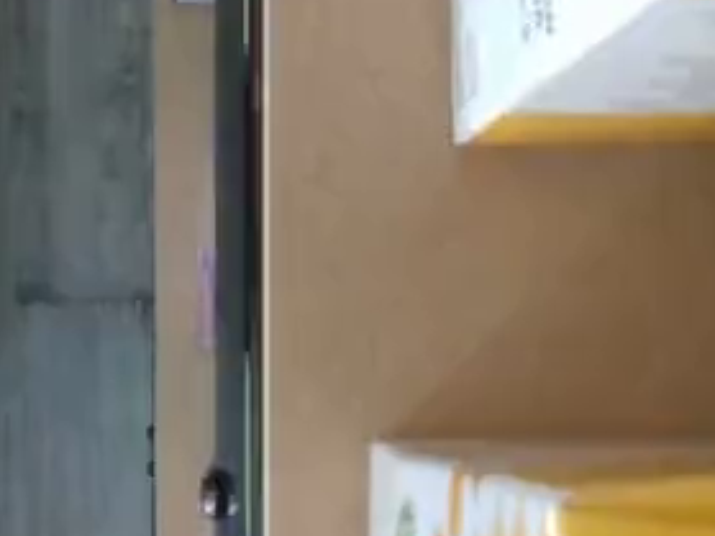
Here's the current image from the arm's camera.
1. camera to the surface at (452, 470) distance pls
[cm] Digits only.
17.3
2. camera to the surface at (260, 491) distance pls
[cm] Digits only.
24.2
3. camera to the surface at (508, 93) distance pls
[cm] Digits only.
21.0
